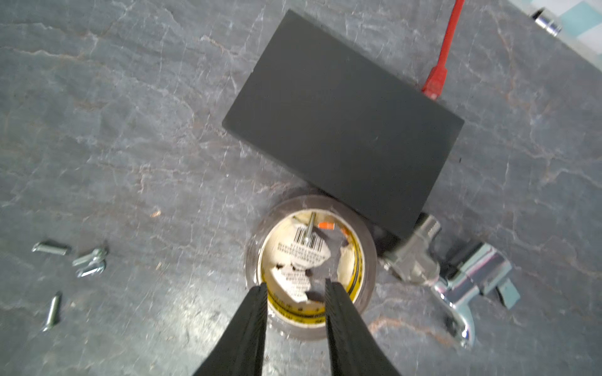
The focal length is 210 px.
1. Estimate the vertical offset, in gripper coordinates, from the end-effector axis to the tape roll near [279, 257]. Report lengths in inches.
1.5 in down.
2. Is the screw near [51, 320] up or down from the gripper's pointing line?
Down.
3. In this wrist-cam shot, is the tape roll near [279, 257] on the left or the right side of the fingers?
Left.
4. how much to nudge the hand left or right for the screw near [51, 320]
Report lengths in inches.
7.5 in left.
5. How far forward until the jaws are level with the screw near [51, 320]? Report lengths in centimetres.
About 3.6 cm.
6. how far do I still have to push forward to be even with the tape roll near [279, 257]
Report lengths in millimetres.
About 62 mm.
